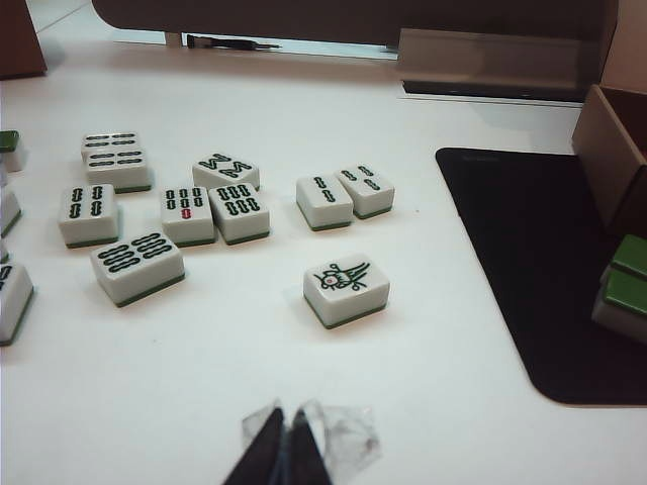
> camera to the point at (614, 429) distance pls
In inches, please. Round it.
The point at (614, 429) sits about 9in away.
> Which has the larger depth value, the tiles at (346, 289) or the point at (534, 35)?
The more distant is the point at (534, 35).
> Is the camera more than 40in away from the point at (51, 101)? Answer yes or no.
No
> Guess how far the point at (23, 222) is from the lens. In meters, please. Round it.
I'd say 0.32m.
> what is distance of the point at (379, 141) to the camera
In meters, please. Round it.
Its depth is about 0.47m.
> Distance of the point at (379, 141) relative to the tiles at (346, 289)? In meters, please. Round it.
0.25m
